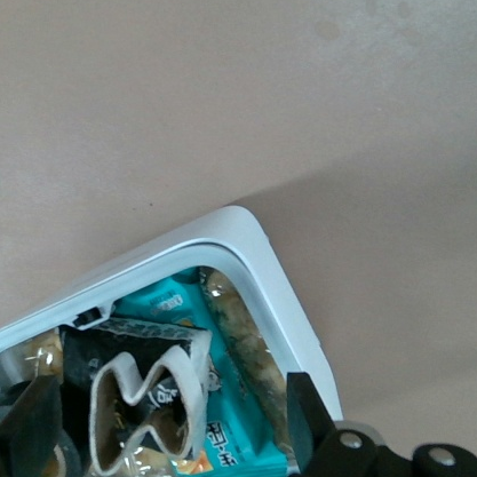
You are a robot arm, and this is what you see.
teal snack packet in view - yes
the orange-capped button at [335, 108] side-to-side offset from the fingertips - no orange-capped button visible
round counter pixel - not visible
